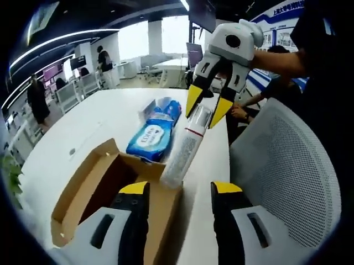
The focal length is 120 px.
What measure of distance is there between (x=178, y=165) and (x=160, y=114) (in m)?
0.33

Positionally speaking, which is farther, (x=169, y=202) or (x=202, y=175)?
(x=202, y=175)

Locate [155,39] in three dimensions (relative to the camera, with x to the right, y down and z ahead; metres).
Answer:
(-1.097, -3.842, 3.635)

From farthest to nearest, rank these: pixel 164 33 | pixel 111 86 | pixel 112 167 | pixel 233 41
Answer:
pixel 164 33 → pixel 111 86 → pixel 112 167 → pixel 233 41

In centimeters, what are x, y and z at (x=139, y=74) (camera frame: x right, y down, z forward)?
(-175.8, -240.0, 426.4)

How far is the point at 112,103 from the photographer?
65.3 centimetres

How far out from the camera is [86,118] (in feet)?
1.72

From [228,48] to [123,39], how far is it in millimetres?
5997

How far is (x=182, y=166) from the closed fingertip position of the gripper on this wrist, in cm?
2.0

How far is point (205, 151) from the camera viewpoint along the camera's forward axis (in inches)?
14.25

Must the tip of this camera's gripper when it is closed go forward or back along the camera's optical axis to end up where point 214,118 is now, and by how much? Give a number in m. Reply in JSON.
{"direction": "forward", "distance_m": 0.030}

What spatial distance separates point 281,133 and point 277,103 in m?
0.09

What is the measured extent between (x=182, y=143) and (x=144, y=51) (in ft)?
17.80

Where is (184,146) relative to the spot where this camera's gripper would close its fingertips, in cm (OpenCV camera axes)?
(0.5, -3.2, 2.0)

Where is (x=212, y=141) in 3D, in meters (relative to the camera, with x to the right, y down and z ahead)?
(0.108, 0.035, 0.397)

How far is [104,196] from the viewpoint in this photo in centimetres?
18.1

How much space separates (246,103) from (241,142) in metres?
0.88

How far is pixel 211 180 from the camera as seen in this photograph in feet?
0.93

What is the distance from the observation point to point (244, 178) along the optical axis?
25.7cm

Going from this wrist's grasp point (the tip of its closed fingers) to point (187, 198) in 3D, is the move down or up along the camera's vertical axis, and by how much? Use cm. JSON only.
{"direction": "down", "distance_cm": 11.1}

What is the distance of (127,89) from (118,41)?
534.1 centimetres

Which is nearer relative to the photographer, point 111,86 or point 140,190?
point 140,190

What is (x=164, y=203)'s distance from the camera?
233 mm

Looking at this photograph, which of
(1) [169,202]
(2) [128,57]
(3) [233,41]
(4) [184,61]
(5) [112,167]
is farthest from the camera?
(2) [128,57]

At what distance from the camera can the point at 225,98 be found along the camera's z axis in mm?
155

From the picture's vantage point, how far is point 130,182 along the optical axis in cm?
26.8

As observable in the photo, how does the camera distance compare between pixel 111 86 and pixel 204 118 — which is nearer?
pixel 204 118
